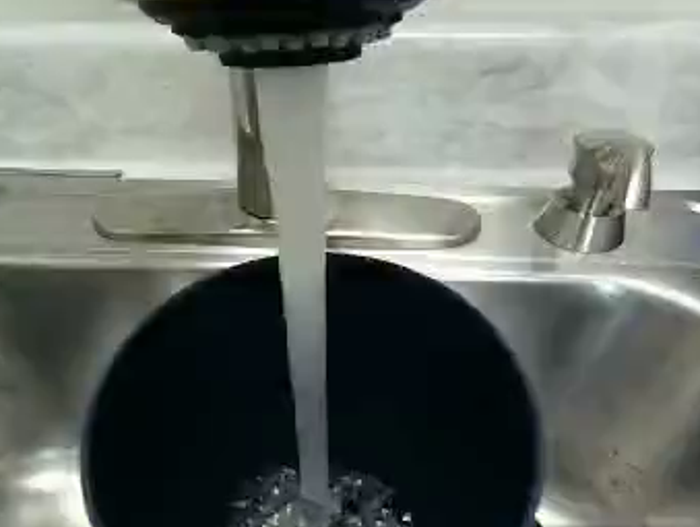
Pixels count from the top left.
Operator: More than 20 centimeters between the camera and the point at x=504, y=211?
A: Yes
B: No
Robot: A
Operator: is the point at x=674, y=277 behind the point at x=112, y=94 depth-wise
A: No
B: Yes
Robot: A
Operator: For the point at x=65, y=106 and the point at x=570, y=311, which is farther from the camera?
A: the point at x=570, y=311
B: the point at x=65, y=106
Robot: B
